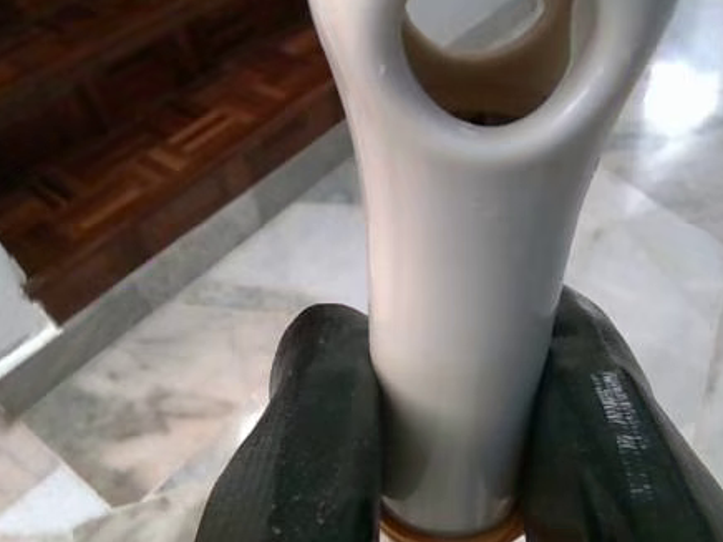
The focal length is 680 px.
Which is nearer in depth, the surface at column 48, row 337 or the surface at column 445, row 380?
surface at column 445, row 380
Is the surface at column 494, row 496 nearer the camera than the surface at column 20, row 309, or is it the reverse?
surface at column 494, row 496
Camera-to-surface at column 229, row 330 range (inches)? Digits only.
45.2
Let me know the depth of the surface at column 494, row 226. [inches] Digits only.
2.4
distance the surface at column 48, row 337 and the surface at column 445, row 380
[inches] Digits only.
44.0
Work out how far the surface at column 693, row 314 is from the camera's viewpoint. [inches] Digits only.
39.8
The surface at column 693, row 314 is how far from the surface at column 494, row 496 (inches)? Digits only.
41.3
